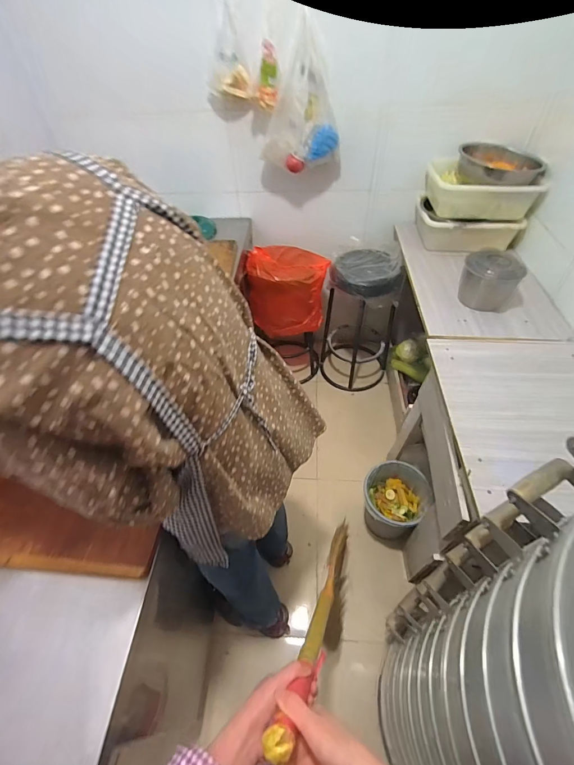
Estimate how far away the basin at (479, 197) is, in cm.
141.0
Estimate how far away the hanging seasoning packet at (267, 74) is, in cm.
126.5
